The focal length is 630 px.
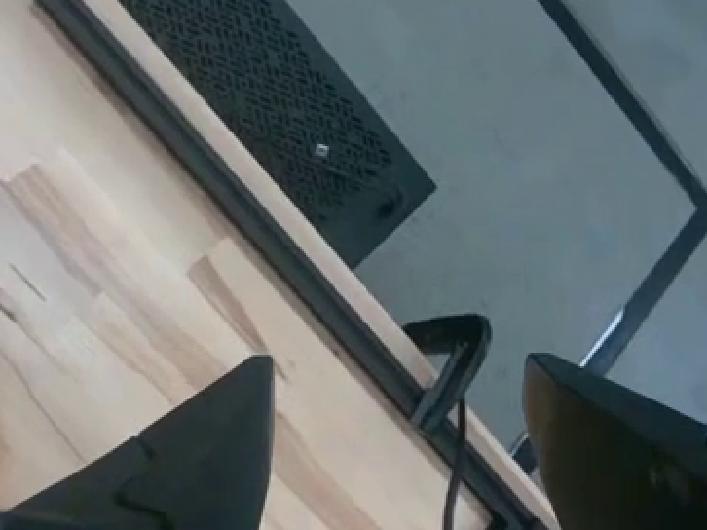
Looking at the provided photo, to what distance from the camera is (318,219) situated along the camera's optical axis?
772 millimetres

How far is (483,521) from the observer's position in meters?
0.487

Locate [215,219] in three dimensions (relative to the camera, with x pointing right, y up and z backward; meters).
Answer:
(-0.098, 0.032, -0.445)

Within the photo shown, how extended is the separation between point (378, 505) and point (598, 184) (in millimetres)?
1532

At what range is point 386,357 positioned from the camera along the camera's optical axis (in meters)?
0.467

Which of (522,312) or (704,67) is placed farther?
(704,67)

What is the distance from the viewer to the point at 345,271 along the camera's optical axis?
1.540ft

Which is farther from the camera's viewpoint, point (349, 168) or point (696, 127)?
point (696, 127)

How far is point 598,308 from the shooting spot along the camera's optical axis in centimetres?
170.0

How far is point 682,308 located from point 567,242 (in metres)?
0.434

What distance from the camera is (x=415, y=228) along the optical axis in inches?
59.57

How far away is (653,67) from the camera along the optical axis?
194.9 cm

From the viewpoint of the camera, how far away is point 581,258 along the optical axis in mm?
1705

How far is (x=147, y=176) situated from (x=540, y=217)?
139.3cm

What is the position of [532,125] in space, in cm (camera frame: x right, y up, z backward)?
(48.3, 37.6, -171.6)

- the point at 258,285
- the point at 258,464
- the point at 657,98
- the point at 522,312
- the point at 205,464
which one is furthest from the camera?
the point at 657,98

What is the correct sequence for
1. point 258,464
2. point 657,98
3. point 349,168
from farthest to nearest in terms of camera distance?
1. point 657,98
2. point 349,168
3. point 258,464

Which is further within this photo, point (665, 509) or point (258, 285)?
point (258, 285)

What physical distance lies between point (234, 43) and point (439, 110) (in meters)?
0.917

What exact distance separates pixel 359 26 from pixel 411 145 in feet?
1.046

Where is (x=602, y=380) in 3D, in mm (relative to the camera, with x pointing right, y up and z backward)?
(36, -17, -92)

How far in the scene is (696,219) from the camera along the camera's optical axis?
1.912 m

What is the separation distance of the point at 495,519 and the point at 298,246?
26.0cm
